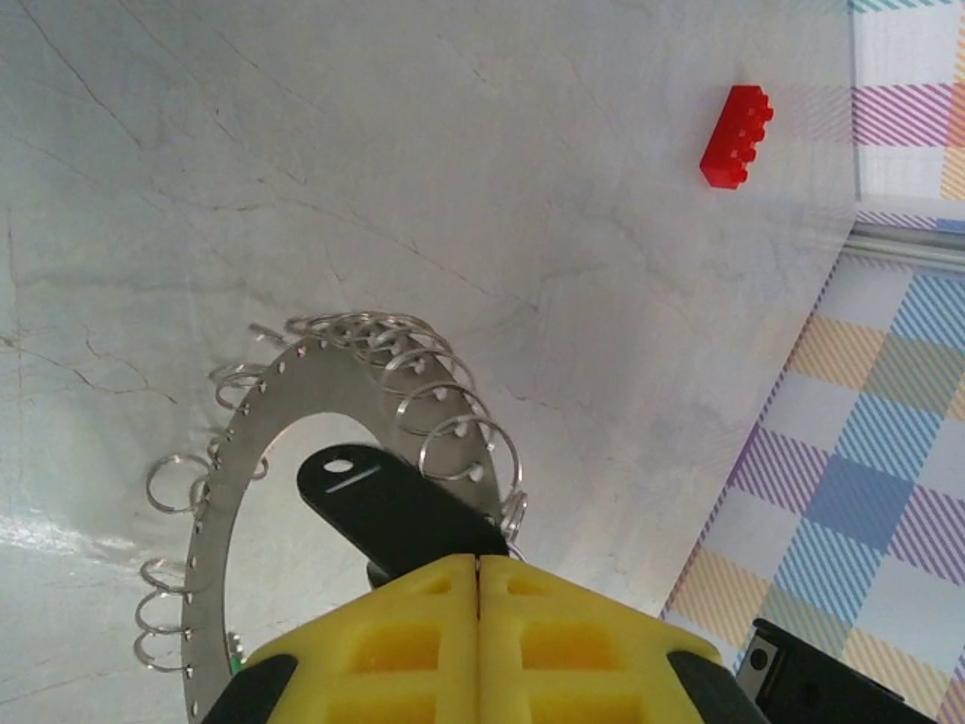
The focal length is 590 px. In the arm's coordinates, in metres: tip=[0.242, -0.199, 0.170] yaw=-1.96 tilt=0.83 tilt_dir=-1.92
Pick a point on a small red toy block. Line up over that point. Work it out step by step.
Small red toy block: pixel (736, 136)
Spot straight below the gripper: (122, 342)
Gap right in the picture ≈ 0.396 m
Gap up in the picture ≈ 0.044 m
Picture right, in the arm's axes = (cos(yaw), sin(yaw)) = (cos(-1.96), sin(-1.96)) = (-0.379, -0.925)
Picture up, in the arm's axes = (-sin(yaw), cos(yaw)) = (0.925, -0.379)
Move = gap right · picture right + gap up · picture up = 0.396 · (-0.379, -0.925) + 0.044 · (0.925, -0.379) = (-0.109, -0.383) m
Goal = tip + move = (0.242, -0.199) + (-0.109, -0.383) = (0.133, -0.582) m
Distance to move = √((-0.109)² + (-0.383)²) = 0.398 m
Lined up already (within 0.02 m)? 0.398 ≥ 0.02, so no
